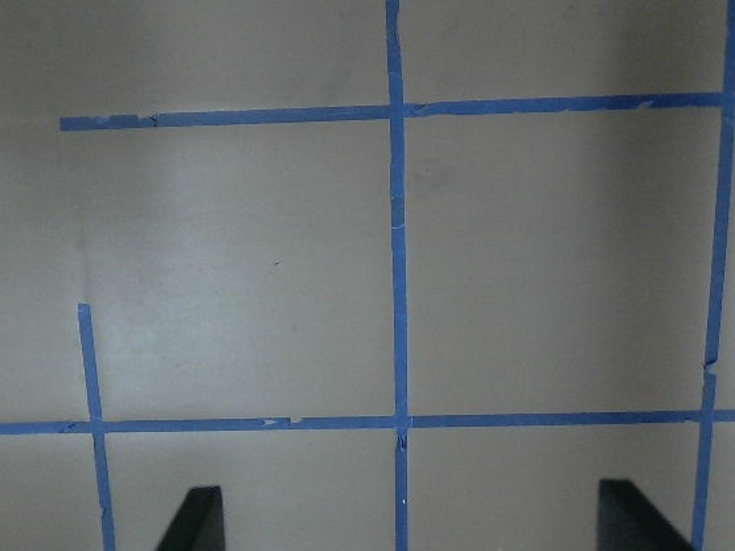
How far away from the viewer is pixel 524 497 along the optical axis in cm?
50.1

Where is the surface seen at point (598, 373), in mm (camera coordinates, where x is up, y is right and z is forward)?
(-76, 180, 481)

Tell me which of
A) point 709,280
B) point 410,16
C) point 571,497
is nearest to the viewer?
point 410,16

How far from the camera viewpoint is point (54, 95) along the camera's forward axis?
0.453m

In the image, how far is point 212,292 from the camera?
0.476 m

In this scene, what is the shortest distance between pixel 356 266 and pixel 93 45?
25.1cm

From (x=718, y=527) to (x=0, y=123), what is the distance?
64.7 centimetres

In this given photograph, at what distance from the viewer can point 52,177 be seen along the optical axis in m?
0.463

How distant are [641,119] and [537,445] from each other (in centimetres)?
26.1

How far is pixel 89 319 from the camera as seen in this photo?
1.581 ft

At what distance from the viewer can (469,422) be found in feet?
1.608

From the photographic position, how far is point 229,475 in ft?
1.650

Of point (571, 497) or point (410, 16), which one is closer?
point (410, 16)

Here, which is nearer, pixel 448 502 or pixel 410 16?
pixel 410 16

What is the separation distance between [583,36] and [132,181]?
1.134 feet

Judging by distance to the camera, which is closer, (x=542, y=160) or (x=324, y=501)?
(x=542, y=160)

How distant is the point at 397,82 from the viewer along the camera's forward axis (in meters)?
0.446

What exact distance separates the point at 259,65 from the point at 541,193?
0.744 ft

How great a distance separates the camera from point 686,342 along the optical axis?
1.558ft

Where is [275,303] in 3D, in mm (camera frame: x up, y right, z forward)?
(-22, -71, 477)

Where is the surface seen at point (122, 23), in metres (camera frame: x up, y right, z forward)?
(0.183, -0.178, 0.443)

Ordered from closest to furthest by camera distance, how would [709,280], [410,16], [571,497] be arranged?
[410,16] < [709,280] < [571,497]

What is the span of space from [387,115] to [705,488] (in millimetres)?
389
